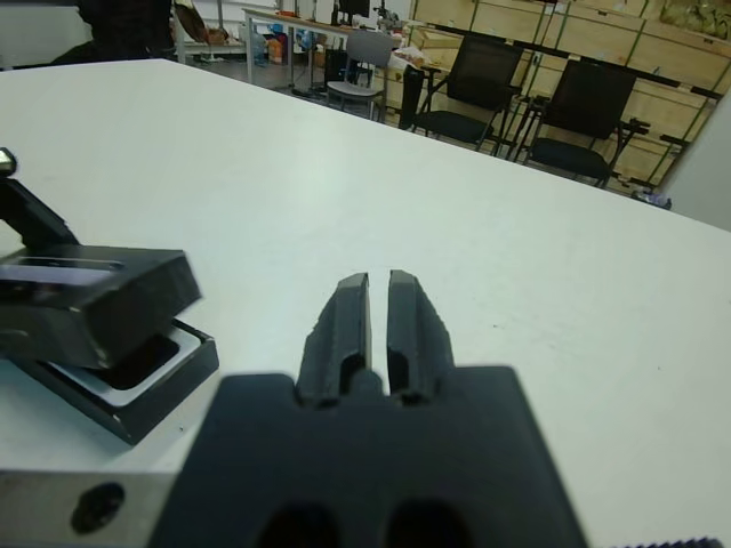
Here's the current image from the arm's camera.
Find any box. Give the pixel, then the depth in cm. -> x=137, y=405, 13.3 cm
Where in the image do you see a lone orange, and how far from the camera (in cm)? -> I can't tell, because I don't see any lone orange.
